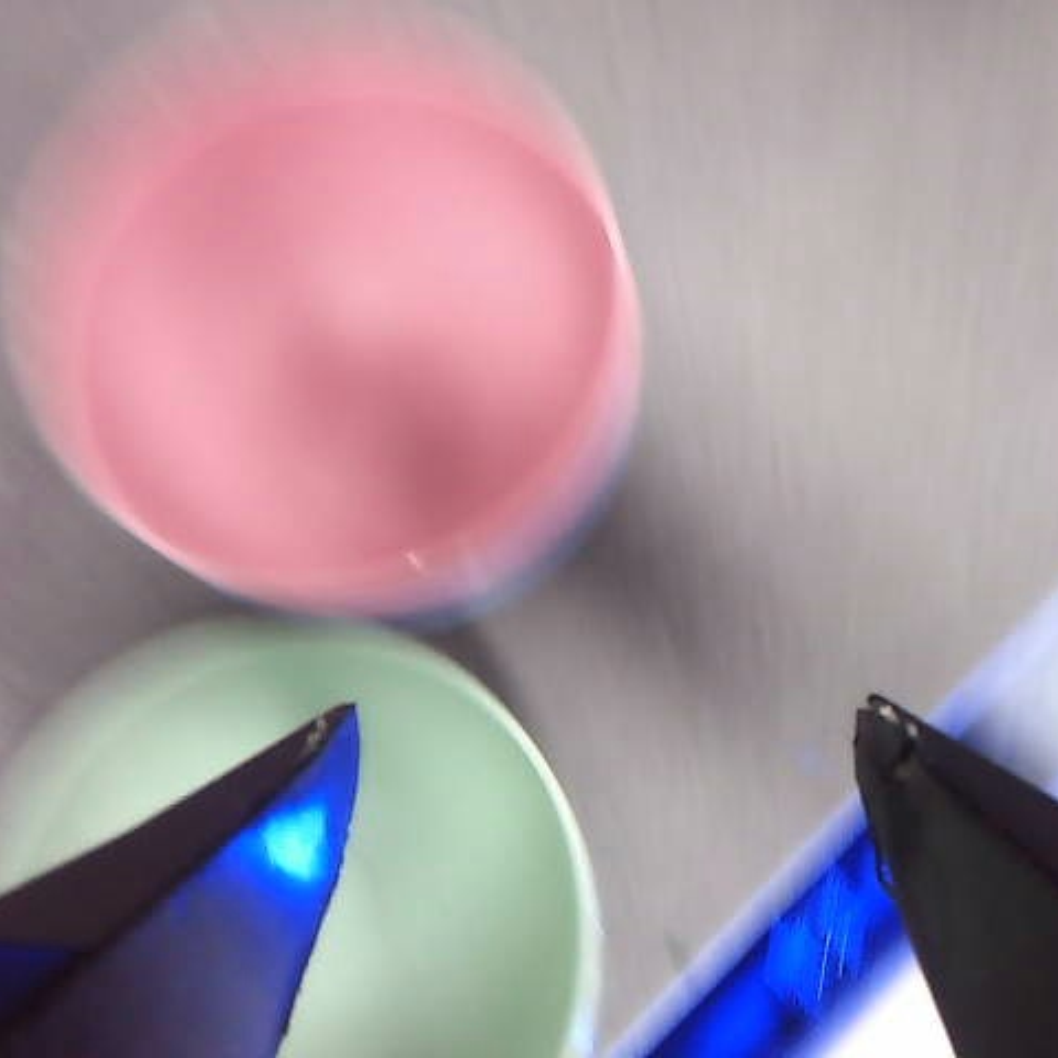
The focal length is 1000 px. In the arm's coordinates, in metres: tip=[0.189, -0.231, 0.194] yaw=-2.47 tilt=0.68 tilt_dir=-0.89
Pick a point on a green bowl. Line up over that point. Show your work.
Green bowl: at (417, 880)
Where the gripper would land: (618, 808)
Error right in the picture ≈ -0.061 m
Error up in the picture ≈ -0.022 m
Picture right, in the arm's axes = (cos(yaw), sin(yaw)) = (cos(-2.47), sin(-2.47)) = (-0.783, -0.622)
Picture up, in the arm's axes = (-sin(yaw), cos(yaw)) = (0.622, -0.783)
Move = error right × picture right + error up × picture up = -0.061 × (-0.783, -0.622) + (-0.022) × (0.622, -0.783) = (0.034, 0.055) m
Goal = tip + move = (0.189, -0.231) + (0.034, 0.055) = (0.223, -0.176) m
Distance to move = √(0.034² + 0.055²) = 0.065 m
Lined up before moving (within 0.02 m)? 0.065 ≥ 0.02, so no
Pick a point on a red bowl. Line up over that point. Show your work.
Red bowl: at (338, 331)
Where the gripper would land: (618, 808)
Error right in the picture ≈ -0.088 m
Error up in the picture ≈ 0.147 m
Picture right, in the arm's axes = (cos(yaw), sin(yaw)) = (cos(-2.47), sin(-2.47)) = (-0.783, -0.622)
Picture up, in the arm's axes = (-sin(yaw), cos(yaw)) = (0.622, -0.783)
Move = error right × picture right + error up × picture up = -0.088 × (-0.783, -0.622) + 0.147 × (0.622, -0.783) = (0.160, -0.060) m
Goal = tip + move = (0.189, -0.231) + (0.160, -0.060) = (0.349, -0.291) m
Distance to move = √(0.160² + (-0.060)²) = 0.171 m
Lined up before moving (within 0.02 m)? 0.171 ≥ 0.02, so no
